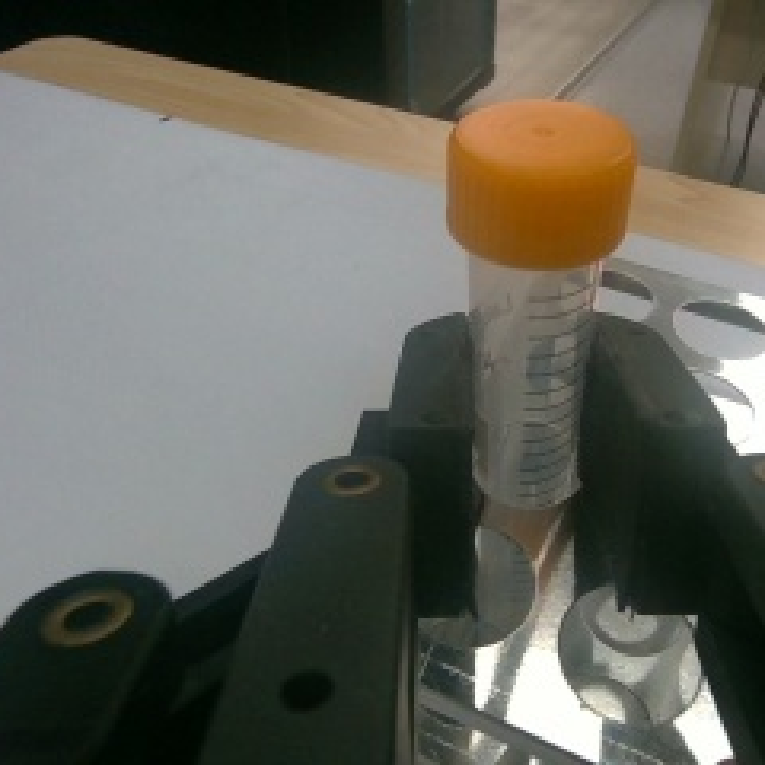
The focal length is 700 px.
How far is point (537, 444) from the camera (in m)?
0.092
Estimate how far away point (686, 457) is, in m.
0.076
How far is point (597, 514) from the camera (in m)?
0.092
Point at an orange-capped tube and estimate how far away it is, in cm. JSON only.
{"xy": [540, 151], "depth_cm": 6.9}
